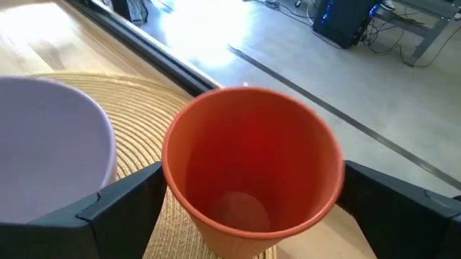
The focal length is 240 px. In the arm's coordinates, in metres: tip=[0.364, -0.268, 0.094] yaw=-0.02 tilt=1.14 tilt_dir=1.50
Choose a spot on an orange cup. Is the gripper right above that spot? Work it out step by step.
Orange cup: pixel (252, 157)
Going straight down, the gripper lands at: (238, 232)
Gap right in the image ≈ 0.004 m
Gap up in the image ≈ 0.029 m
Image right, in the arm's axes = (cos(yaw), sin(yaw)) = (cos(-0.02), sin(-0.02)) = (1.000, -0.020)
Image up, in the arm's axes = (-sin(yaw), cos(yaw)) = (0.020, 1.000)
Move = gap right × image right + gap up × image up = 0.004 × (1.000, -0.020) + 0.029 × (0.020, 1.000) = (0.005, 0.029) m
Target = tip + move = (0.364, -0.268) + (0.005, 0.029) = (0.369, -0.239) m
Length of the move = √(0.005² + 0.029²) = 0.029 m
Lined up (within 0.02 m)? 0.029 ≥ 0.02, so no
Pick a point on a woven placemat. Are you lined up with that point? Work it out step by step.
Woven placemat: pixel (141, 103)
Going straight down, the gripper lands at: (238, 232)
Gap right in the image ≈ -0.106 m
Gap up in the image ≈ 0.141 m
Image right, in the arm's axes = (cos(yaw), sin(yaw)) = (cos(-0.02), sin(-0.02)) = (1.000, -0.020)
Image up, in the arm's axes = (-sin(yaw), cos(yaw)) = (0.020, 1.000)
Move = gap right × image right + gap up × image up = -0.106 × (1.000, -0.020) + 0.141 × (0.020, 1.000) = (-0.103, 0.143) m
Target = tip + move = (0.364, -0.268) + (-0.103, 0.143) = (0.261, -0.125) m
Length of the move = √((-0.103)² + 0.143²) = 0.176 m
Lined up (within 0.02 m)? 0.176 ≥ 0.02, so no
